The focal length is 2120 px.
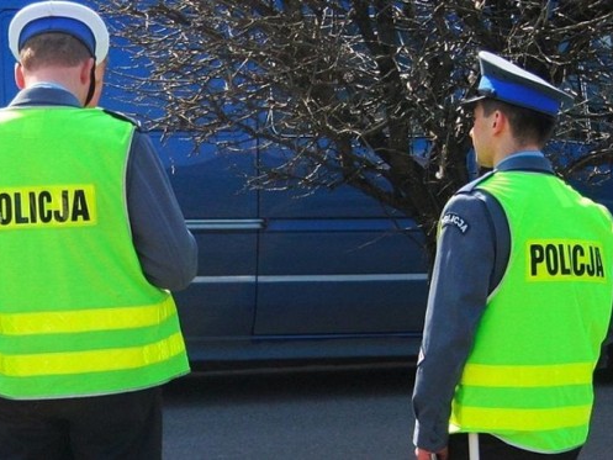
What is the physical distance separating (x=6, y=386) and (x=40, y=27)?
0.85 m

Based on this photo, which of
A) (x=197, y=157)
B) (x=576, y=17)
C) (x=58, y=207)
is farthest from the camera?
(x=197, y=157)

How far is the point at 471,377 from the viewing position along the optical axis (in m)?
5.02

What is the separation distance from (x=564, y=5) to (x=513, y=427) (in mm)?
2160

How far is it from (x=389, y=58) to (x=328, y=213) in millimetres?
6641

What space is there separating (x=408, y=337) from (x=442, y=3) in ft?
25.1

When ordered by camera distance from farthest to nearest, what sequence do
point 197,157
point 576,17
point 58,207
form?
point 197,157
point 576,17
point 58,207

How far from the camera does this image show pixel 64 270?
483 cm

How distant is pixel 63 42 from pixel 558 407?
1.46 m

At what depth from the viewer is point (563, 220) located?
511 centimetres

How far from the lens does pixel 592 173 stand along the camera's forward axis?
7812 mm

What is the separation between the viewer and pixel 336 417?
13257 millimetres

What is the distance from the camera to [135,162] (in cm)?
490

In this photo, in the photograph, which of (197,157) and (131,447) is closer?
(131,447)

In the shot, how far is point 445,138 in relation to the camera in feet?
23.2

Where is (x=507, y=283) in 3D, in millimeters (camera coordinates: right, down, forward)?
(470, 124, 4971)

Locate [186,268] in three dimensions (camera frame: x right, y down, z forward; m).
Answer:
(-0.28, 0.09, 4.94)

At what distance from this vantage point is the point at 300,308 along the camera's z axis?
44.9ft

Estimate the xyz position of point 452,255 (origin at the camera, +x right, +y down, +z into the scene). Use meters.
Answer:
(0.34, 0.06, 4.93)

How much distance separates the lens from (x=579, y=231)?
16.9ft

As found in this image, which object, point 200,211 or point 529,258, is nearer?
point 529,258

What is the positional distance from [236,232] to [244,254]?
16cm

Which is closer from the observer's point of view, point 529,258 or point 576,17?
point 529,258
